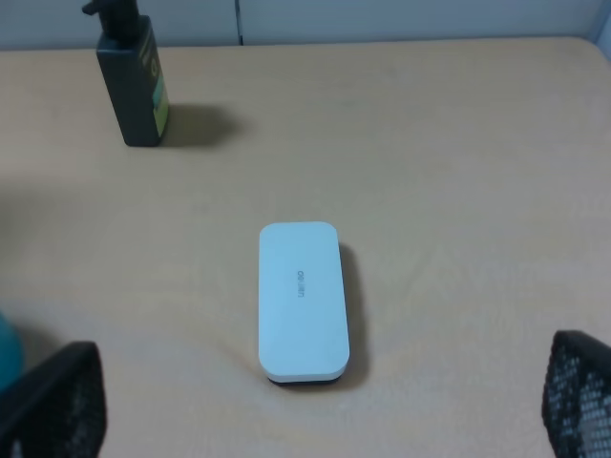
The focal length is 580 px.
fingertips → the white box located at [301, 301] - 0.265 metres
